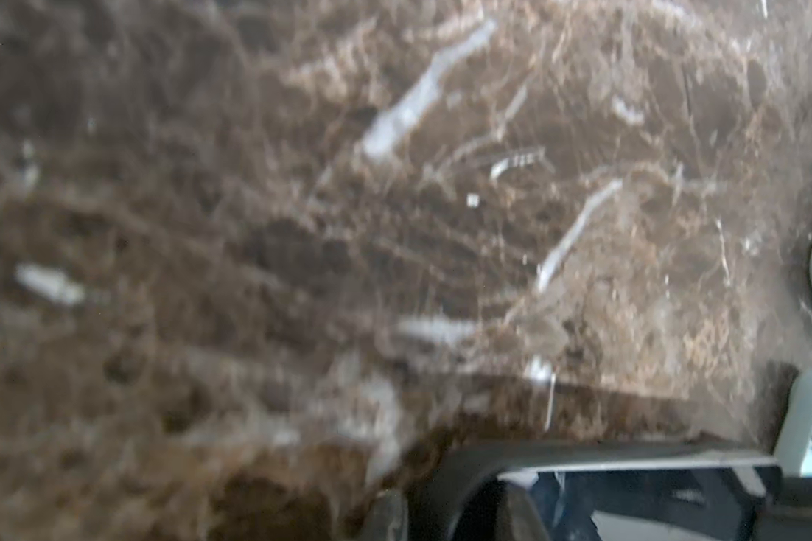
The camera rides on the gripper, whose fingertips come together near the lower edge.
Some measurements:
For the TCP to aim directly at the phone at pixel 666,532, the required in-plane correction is six centimetres to the right and five centimetres down.
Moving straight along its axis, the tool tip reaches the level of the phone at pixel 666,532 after three centimetres.
